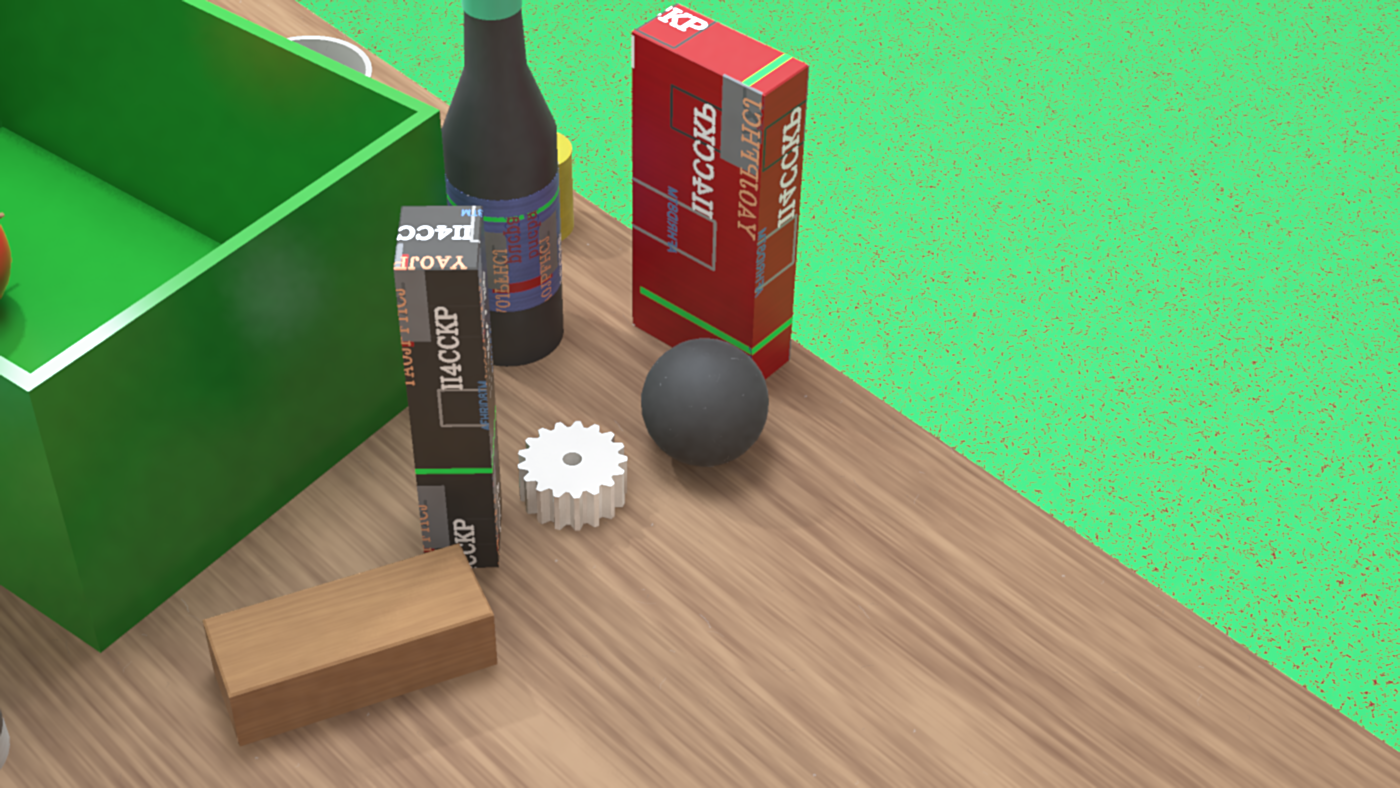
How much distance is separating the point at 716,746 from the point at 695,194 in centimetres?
29.1

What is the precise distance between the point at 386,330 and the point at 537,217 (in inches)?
3.87

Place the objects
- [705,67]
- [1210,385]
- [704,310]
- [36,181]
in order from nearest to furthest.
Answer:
[705,67] → [704,310] → [36,181] → [1210,385]

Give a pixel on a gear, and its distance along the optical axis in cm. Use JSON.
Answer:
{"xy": [572, 475], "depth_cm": 103.4}

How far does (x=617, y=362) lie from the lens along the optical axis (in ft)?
3.719

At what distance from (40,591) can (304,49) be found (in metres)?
0.304

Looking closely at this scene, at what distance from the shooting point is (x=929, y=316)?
7.807 feet

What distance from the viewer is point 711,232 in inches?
41.96

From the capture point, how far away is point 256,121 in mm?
1105

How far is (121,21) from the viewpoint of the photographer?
113.1 centimetres

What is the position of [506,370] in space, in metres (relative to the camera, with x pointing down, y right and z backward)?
(-0.013, -0.107, -1.127)

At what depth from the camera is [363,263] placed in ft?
3.332

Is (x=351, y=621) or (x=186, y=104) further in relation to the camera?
(x=186, y=104)

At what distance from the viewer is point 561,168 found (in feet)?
3.864

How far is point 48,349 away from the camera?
44.39 inches

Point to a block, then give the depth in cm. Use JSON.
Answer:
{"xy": [350, 643], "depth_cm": 93.2}

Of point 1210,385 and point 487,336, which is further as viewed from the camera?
point 1210,385

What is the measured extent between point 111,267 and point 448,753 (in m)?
0.410

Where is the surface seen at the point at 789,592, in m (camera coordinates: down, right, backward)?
(0.098, 0.044, -1.010)
